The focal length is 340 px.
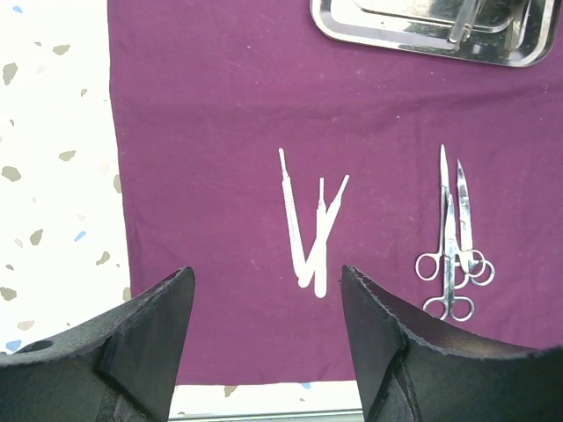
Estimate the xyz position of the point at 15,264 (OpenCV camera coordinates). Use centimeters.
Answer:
(-28.6, 5.3, 35.6)

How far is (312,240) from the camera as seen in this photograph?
35.7cm

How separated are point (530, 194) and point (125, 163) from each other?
0.42 metres

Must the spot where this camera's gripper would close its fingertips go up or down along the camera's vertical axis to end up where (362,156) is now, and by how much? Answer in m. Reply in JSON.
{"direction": "up", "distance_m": 0.083}

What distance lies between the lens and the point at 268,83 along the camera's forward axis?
1.138ft

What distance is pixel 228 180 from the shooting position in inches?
13.88

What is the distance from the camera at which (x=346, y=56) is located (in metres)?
0.35

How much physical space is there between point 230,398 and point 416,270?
0.794 feet

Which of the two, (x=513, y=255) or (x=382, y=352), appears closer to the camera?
(x=382, y=352)

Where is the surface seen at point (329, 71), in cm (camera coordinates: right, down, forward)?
(4.3, -14.4, 34.7)

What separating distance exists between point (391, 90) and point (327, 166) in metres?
0.10

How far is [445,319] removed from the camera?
0.36m

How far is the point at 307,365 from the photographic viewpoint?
0.37 meters

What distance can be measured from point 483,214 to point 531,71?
0.15 metres

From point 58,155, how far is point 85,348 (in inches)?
13.89

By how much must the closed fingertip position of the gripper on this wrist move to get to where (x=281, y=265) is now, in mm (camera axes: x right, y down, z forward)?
(3, 29, 210)

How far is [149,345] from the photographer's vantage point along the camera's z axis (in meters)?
0.10

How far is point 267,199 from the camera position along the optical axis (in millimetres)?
354

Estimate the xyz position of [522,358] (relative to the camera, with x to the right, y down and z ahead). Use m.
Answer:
(0.029, 0.018, 0.042)

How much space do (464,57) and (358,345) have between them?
1.127ft

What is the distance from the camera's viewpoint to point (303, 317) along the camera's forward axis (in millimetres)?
362

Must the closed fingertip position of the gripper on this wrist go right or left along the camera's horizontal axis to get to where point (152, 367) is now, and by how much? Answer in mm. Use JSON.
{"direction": "left", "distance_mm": 31}

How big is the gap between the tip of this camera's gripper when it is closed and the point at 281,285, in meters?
0.22

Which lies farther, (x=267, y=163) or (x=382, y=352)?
(x=267, y=163)

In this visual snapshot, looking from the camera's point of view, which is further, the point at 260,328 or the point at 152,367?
the point at 260,328
